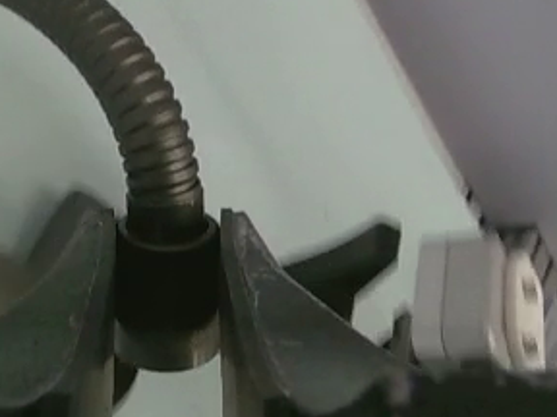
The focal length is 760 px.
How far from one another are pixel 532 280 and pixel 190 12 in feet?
1.06

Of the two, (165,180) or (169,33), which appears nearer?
(165,180)

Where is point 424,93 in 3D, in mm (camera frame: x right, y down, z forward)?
(142, -115, 760)

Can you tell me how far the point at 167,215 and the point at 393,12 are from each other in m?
0.64

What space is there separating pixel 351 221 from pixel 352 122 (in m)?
0.08

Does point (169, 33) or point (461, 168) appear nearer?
point (169, 33)

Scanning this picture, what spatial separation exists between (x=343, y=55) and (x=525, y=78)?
187 millimetres

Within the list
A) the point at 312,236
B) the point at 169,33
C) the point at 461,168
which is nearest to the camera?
the point at 169,33

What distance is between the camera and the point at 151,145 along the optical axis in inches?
4.60

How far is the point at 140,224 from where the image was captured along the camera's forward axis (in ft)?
0.40

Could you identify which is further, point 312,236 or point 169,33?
point 312,236

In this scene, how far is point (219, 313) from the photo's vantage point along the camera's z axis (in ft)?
0.30

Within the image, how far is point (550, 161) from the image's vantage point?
0.75 metres

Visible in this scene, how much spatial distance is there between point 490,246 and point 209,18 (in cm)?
32.2

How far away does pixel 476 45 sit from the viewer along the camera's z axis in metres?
0.70

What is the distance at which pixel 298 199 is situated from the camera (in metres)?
0.56

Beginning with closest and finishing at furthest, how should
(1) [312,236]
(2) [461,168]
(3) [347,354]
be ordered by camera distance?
(3) [347,354]
(1) [312,236]
(2) [461,168]

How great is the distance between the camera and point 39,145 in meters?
0.41

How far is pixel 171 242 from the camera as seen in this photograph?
4.76 inches

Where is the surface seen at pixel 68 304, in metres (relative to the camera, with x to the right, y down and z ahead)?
(-0.026, 0.012, 0.094)

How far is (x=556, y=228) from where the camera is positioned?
31.48 inches

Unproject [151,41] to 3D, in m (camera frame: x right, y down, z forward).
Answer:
(-0.081, -0.107, 0.471)

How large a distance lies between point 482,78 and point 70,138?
1.433ft
